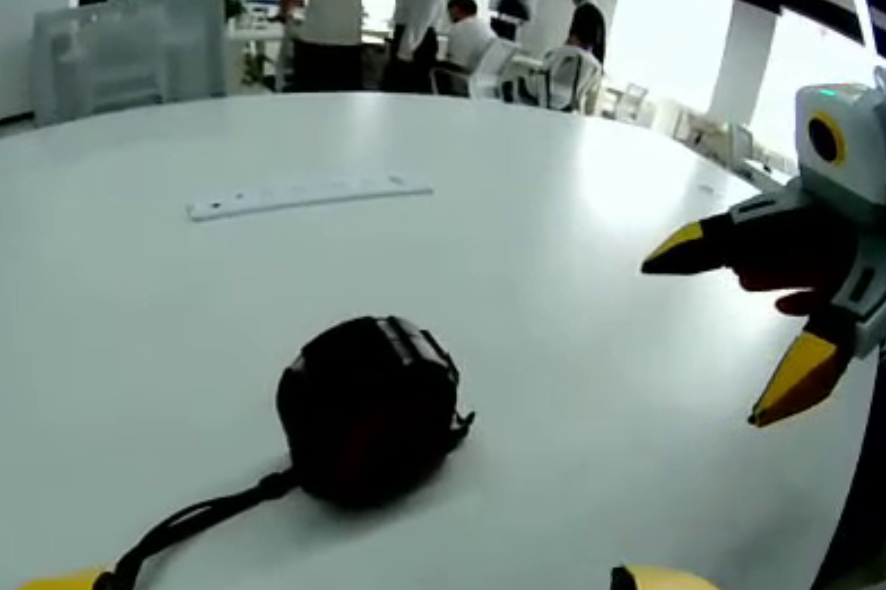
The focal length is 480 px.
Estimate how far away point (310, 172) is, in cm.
57.8
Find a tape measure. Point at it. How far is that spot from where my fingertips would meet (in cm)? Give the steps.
Where the fingertips would meet: pixel (395, 567), depth ≈ 11.6 cm
Tape measure: pixel (369, 410), depth ≈ 20.6 cm
Ahead = object depth - fingertip depth = 20.6 - 11.6 = 9.0 cm
Right of the fingertips ≈ -0.9 cm
Down from the fingertips ≈ -2.9 cm
Total distance = sqrt(ahead^2 + right^2 + down^2) = sqrt(9.0^2 + (-0.9)^2 + (-2.9)^2) = 9.5 cm
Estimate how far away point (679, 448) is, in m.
0.290
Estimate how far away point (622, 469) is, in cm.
27.2
